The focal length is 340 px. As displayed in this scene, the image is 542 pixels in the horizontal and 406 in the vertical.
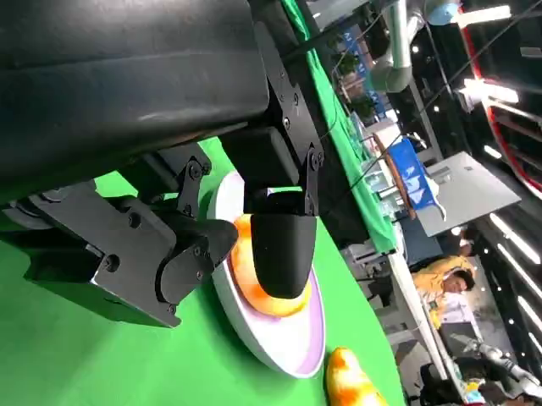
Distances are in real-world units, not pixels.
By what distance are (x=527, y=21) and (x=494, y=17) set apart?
0.399 meters

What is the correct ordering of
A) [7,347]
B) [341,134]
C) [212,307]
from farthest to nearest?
[341,134] > [212,307] > [7,347]

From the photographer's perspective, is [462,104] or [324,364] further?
[462,104]

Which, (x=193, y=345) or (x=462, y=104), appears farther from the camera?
(x=462, y=104)

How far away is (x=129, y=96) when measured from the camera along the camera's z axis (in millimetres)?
60

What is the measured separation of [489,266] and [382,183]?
5256mm

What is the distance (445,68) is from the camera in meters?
5.421

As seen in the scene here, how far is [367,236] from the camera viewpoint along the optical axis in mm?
1075

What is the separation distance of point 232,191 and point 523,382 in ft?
7.872

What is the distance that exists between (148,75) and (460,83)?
6.449m

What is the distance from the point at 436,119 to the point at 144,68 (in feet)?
21.189

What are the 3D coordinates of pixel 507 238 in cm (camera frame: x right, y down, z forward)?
(360.1, 54.2, 512.1)

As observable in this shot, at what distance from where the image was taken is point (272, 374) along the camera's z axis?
0.886 feet

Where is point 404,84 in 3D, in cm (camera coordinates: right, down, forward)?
(59.2, -55.6, 152.5)

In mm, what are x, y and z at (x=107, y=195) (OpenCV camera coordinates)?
(-96, -5, 189)

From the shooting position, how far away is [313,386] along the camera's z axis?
33.0 cm

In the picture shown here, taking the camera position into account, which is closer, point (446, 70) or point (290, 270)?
point (290, 270)

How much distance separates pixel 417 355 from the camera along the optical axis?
3544mm

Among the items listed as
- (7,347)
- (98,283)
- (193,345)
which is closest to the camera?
(98,283)

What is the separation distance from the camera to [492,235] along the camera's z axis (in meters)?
5.235

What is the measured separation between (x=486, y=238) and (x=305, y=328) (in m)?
5.984

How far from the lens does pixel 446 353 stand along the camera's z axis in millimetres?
2346

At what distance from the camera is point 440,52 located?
5340 millimetres
